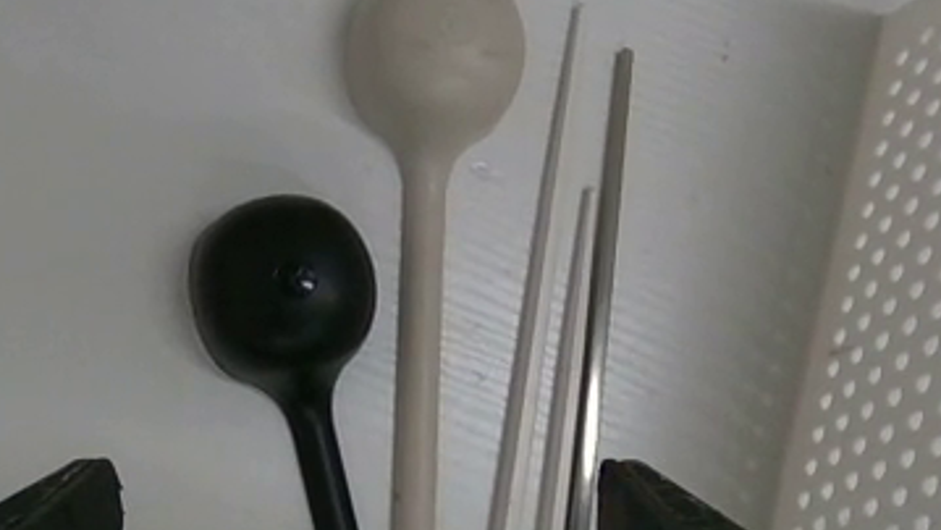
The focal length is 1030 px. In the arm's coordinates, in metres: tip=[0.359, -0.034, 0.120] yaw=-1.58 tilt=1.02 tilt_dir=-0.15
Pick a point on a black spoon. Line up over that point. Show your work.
Black spoon: at (287, 292)
Going straight down, the gripper lands at: (273, 484)
Offset right in the picture ≈ 0.001 m
Offset up in the picture ≈ 0.044 m
Picture right, in the arm's axes = (cos(yaw), sin(yaw)) = (cos(-1.58), sin(-1.58)) = (-0.009, -1.000)
Picture up, in the arm's axes = (-sin(yaw), cos(yaw)) = (1.000, -0.009)
Move = offset right × picture right + offset up × picture up = 0.001 × (-0.009, -1.000) + 0.044 × (1.000, -0.009) = (0.044, -0.001) m
New position = tip + move = (0.359, -0.034) + (0.044, -0.001) = (0.403, -0.035) m
Distance to move = √(0.044² + (-0.001)²) = 0.044 m
Lined up already (within 0.02 m)? 0.044 ≥ 0.02, so no
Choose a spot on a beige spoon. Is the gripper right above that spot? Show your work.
Beige spoon: at (436, 43)
Going straight down, the gripper lands at: (273, 484)
Offset right in the picture ≈ 0.036 m
Offset up in the picture ≈ 0.105 m
Picture right, in the arm's axes = (cos(yaw), sin(yaw)) = (cos(-1.58), sin(-1.58)) = (-0.009, -1.000)
Picture up, in the arm's axes = (-sin(yaw), cos(yaw)) = (1.000, -0.009)
Move = offset right × picture right + offset up × picture up = 0.036 × (-0.009, -1.000) + 0.105 × (1.000, -0.009) = (0.105, -0.037) m
New position = tip + move = (0.359, -0.034) + (0.105, -0.037) = (0.464, -0.071) m
Distance to move = √(0.105² + (-0.037)²) = 0.111 m
Lined up (within 0.02 m)? 0.111 ≥ 0.02, so no
